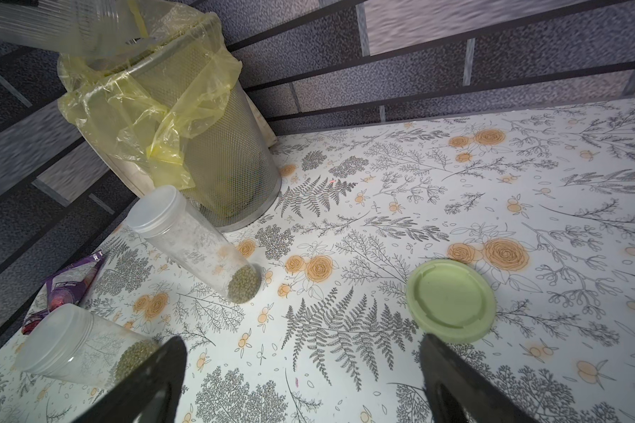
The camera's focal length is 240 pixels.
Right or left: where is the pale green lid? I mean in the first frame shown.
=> right
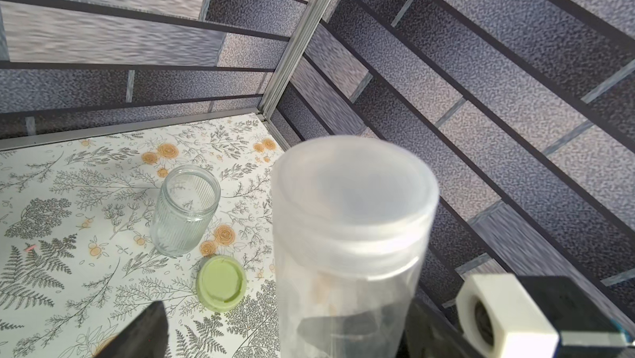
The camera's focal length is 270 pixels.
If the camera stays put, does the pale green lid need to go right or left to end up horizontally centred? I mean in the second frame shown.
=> right
